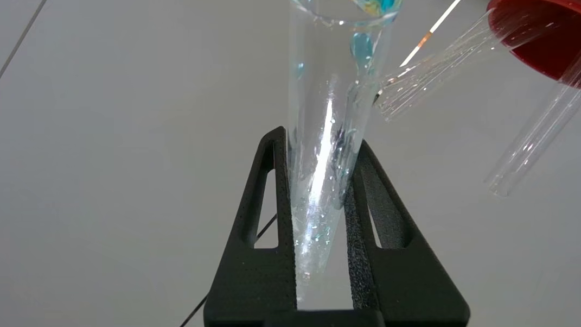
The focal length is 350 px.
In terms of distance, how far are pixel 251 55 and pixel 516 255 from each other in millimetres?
377

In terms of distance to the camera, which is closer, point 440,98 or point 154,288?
point 440,98

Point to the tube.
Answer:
(337, 57)

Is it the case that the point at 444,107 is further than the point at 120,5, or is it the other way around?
the point at 120,5

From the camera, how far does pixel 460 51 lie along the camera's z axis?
0.38m

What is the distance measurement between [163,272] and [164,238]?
0.05 meters

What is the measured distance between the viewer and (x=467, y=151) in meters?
0.39

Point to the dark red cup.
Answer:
(564,42)

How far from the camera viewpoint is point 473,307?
41.3cm

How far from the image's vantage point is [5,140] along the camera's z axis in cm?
47.4

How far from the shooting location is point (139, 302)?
49.6 cm

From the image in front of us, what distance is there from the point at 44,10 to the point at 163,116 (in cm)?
20.9

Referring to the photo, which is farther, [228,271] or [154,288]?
[154,288]

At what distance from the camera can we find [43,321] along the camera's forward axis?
53.1 centimetres

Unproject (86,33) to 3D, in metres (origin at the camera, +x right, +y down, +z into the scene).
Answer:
(-0.261, -0.165, 0.434)

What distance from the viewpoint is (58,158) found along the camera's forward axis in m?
0.47

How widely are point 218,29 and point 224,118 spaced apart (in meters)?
0.10

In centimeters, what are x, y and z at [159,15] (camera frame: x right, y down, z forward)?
(-15.9, -18.0, 41.6)

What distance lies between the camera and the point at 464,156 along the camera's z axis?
391 millimetres
